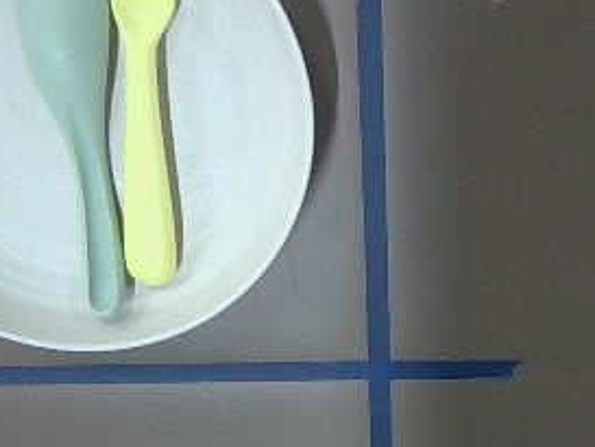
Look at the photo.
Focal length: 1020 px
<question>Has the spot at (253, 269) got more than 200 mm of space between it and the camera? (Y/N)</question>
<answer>Y</answer>
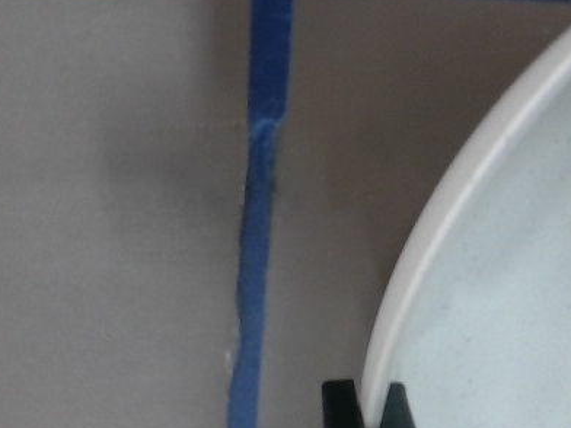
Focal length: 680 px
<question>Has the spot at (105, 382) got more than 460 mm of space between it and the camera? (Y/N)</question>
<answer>N</answer>
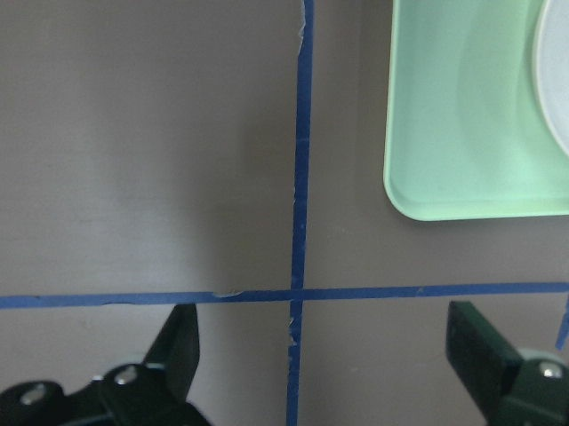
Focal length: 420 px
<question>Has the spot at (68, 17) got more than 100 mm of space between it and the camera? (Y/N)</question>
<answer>Y</answer>
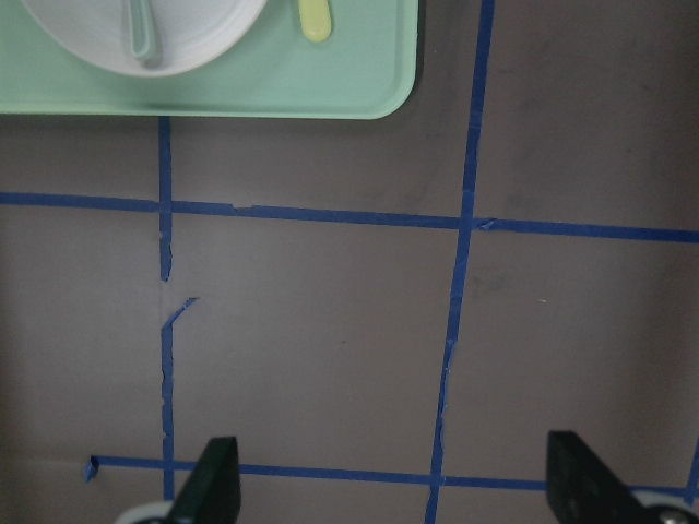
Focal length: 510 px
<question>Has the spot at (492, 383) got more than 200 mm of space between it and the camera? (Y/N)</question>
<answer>Y</answer>
